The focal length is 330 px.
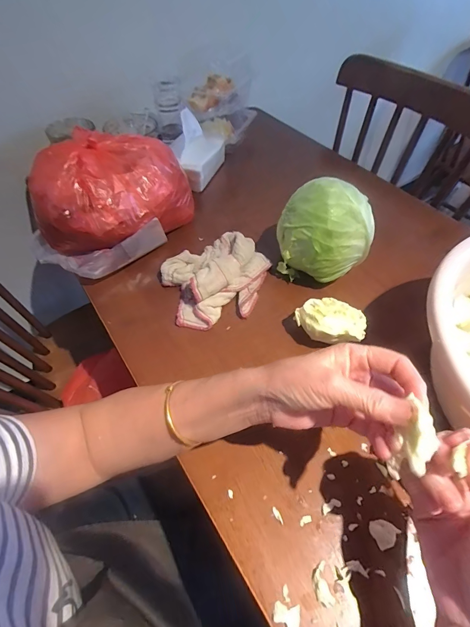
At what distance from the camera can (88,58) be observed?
43.9 centimetres

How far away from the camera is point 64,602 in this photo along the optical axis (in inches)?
9.56

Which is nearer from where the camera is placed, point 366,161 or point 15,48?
point 15,48

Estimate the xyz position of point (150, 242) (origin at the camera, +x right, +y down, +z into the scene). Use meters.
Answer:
(-0.133, -0.112, 0.515)

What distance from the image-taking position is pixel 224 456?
34.9 cm

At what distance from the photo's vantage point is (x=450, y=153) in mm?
658

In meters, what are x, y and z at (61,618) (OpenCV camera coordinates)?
(-0.126, 0.221, 0.237)

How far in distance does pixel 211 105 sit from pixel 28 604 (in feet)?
2.385

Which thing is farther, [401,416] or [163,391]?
[163,391]

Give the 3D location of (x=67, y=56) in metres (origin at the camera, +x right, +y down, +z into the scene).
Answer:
(-0.224, -0.342, 0.435)

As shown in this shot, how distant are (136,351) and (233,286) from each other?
16.2cm

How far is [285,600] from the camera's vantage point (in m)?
0.278

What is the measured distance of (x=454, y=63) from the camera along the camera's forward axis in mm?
1277

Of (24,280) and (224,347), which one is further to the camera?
(24,280)

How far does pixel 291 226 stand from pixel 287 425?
0.278 meters

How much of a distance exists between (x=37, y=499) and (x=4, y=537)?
0.077 meters

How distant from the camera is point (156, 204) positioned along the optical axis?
19.23 inches

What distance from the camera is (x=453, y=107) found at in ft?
2.068

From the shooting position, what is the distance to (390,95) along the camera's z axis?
2.318ft

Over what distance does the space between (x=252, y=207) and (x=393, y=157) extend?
0.361 metres

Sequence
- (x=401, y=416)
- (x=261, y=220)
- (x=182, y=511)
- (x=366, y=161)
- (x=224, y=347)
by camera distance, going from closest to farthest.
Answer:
(x=401, y=416) < (x=224, y=347) < (x=182, y=511) < (x=261, y=220) < (x=366, y=161)

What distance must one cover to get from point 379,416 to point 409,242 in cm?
63.2

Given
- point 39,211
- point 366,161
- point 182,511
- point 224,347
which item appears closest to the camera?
point 224,347
